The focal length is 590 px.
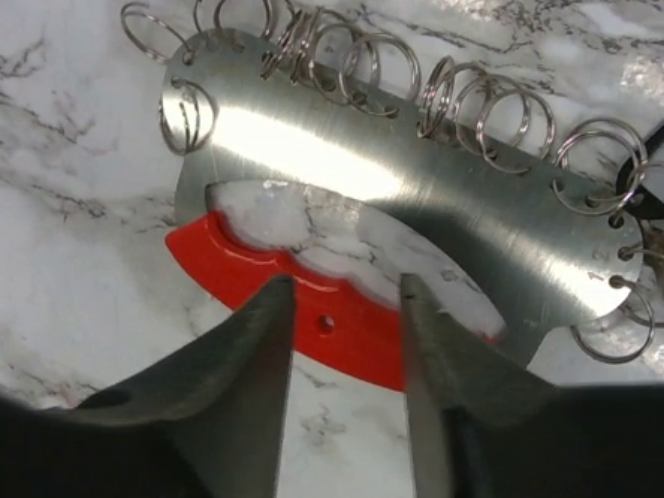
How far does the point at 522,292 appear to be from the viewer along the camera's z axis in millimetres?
172

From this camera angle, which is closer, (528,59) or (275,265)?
(528,59)

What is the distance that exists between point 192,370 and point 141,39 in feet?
0.45

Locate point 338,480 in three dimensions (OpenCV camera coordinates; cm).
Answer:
(0.3, 8.2, 21.3)

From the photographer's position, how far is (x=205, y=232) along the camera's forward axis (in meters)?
0.19

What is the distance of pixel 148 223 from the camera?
20.7 centimetres

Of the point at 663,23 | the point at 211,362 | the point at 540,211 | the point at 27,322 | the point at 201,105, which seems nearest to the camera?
the point at 211,362

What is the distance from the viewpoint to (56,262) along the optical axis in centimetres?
22.5

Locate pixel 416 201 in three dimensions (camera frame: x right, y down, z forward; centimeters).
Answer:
(2.5, -1.4, 17.4)

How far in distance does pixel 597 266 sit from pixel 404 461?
92mm

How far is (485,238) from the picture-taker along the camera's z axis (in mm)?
171

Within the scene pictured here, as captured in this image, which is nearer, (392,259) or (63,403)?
(392,259)

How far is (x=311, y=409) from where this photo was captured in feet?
0.68

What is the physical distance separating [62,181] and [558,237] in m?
0.17

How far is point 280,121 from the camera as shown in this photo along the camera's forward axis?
7.13 inches

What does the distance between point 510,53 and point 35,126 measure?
164mm

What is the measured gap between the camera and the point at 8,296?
0.778ft
